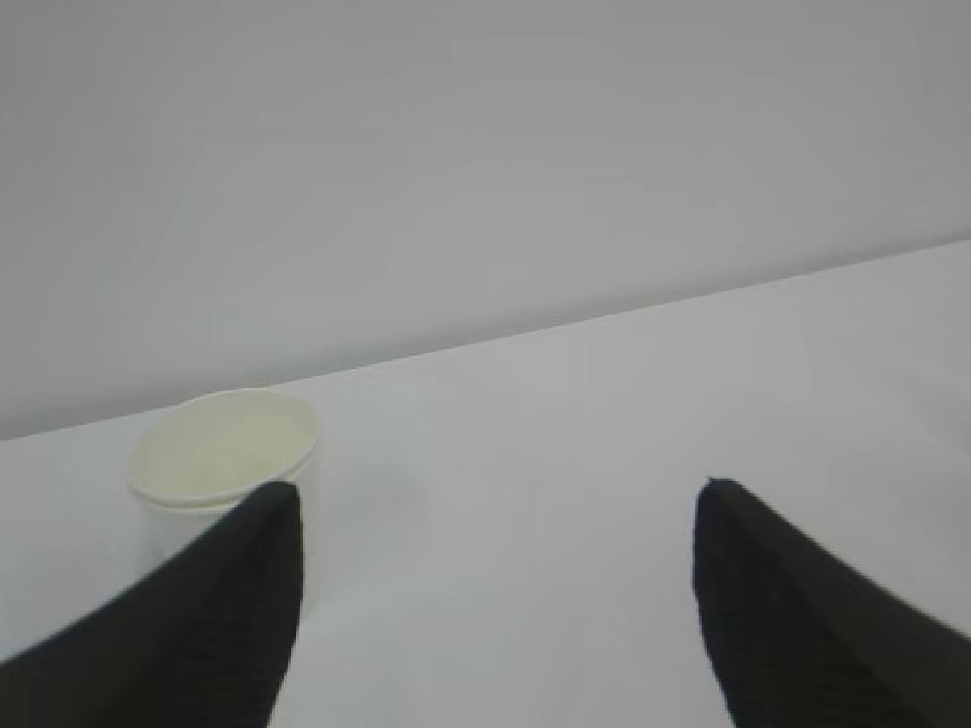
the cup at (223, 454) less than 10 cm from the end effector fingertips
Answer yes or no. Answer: No
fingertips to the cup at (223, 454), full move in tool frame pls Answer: Left by 11.1 cm, down by 8.2 cm, forward by 17.0 cm
